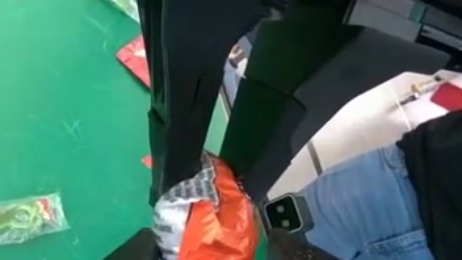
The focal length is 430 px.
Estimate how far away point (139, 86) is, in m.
0.482
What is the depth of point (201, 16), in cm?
9.4
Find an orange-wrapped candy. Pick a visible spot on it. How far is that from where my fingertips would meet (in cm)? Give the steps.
Where the fingertips would meet: at (216, 246), depth ≈ 11.0 cm
Orange-wrapped candy: at (204, 222), depth ≈ 8.9 cm
Forward = object depth - fingertip depth = 8.9 - 11.0 = -2.1 cm
Right of the fingertips ≈ -0.4 cm
Down from the fingertips ≈ -0.9 cm
Total distance = sqrt(forward^2 + right^2 + down^2) = sqrt((-2.1)^2 + (-0.4)^2 + (-0.9)^2) = 2.3 cm
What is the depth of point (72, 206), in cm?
36.5
